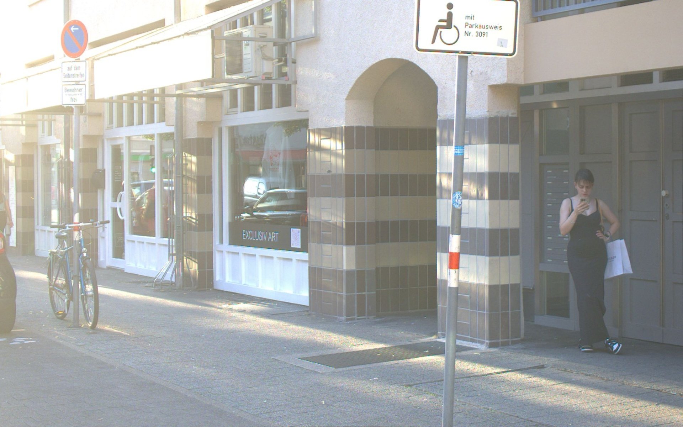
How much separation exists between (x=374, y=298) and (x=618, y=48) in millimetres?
4423

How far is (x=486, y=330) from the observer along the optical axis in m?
10.7

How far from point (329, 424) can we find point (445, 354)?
2.99 m

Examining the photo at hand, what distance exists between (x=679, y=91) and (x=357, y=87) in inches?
137

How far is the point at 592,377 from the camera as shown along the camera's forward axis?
30.8 ft

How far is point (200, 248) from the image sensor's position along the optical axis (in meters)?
16.5

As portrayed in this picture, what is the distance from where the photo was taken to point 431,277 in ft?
44.5

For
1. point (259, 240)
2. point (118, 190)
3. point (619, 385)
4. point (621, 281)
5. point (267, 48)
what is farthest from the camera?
point (118, 190)

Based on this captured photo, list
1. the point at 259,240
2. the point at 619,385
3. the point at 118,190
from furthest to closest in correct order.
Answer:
the point at 118,190 → the point at 259,240 → the point at 619,385

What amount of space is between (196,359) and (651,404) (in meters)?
4.22

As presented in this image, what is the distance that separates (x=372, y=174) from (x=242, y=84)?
1811 mm

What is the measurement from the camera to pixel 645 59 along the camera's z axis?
923 centimetres

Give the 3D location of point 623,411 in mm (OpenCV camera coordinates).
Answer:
(1906, 1352, 8187)

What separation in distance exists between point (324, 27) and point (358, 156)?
1.49 meters

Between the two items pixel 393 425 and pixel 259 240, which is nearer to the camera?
pixel 393 425

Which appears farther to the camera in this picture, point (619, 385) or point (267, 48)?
point (267, 48)

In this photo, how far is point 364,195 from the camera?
12794 mm

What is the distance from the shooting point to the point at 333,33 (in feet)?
42.8

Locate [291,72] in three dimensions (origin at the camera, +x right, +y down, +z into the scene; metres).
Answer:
(-0.57, -1.64, 14.65)

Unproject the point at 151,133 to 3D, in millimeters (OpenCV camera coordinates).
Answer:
(-2892, -1155, 18778)

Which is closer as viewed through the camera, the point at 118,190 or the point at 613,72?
the point at 613,72

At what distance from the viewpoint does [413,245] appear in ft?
43.9

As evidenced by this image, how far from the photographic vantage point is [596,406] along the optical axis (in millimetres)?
8374
